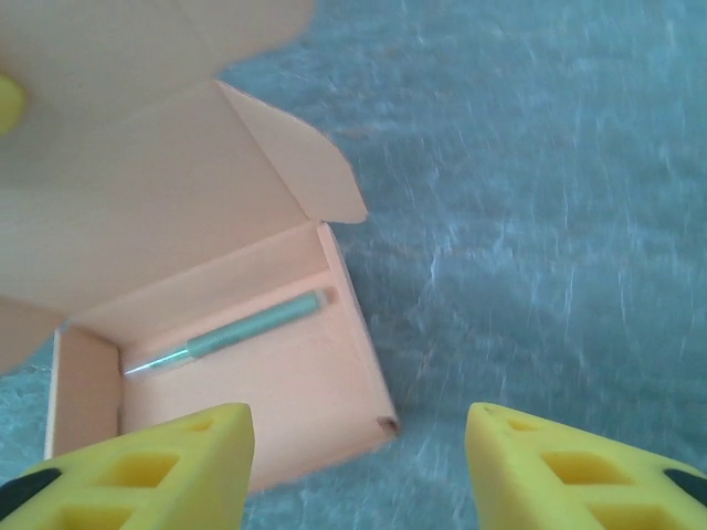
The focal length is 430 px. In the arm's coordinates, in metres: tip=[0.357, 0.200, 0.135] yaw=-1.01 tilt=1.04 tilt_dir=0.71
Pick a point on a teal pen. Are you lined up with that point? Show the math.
Teal pen: at (298, 308)
Going straight down, the gripper lands at: (424, 480)
Error right in the image ≈ -0.061 m
Error up in the image ≈ 0.087 m
Image right, in the arm's axes = (cos(yaw), sin(yaw)) = (cos(-1.01), sin(-1.01)) = (0.532, -0.847)
Image up, in the arm's axes = (-sin(yaw), cos(yaw)) = (0.847, 0.532)
Move = error right * image right + error up * image up = -0.061 * (0.532, -0.847) + 0.087 * (0.847, 0.532) = (0.041, 0.098) m
New position = tip + move = (0.357, 0.200) + (0.041, 0.098) = (0.398, 0.298) m
Distance to move = sqrt(0.041^2 + 0.098^2) = 0.106 m
Lined up (within 0.02 m)? 0.106 >= 0.02, so no
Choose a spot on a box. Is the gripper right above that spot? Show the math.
Box: at (168, 201)
Going straight down, the gripper lands at: (424, 480)
Error right in the image ≈ -0.083 m
Error up in the image ≈ 0.093 m
Image right, in the arm's axes = (cos(yaw), sin(yaw)) = (cos(-1.01), sin(-1.01)) = (0.532, -0.847)
Image up, in the arm's axes = (-sin(yaw), cos(yaw)) = (0.847, 0.532)
Move = error right * image right + error up * image up = -0.083 * (0.532, -0.847) + 0.093 * (0.847, 0.532) = (0.035, 0.120) m
New position = tip + move = (0.357, 0.200) + (0.035, 0.120) = (0.392, 0.320) m
Distance to move = sqrt(0.035^2 + 0.120^2) = 0.125 m
Lined up (within 0.02 m)? 0.125 >= 0.02, so no
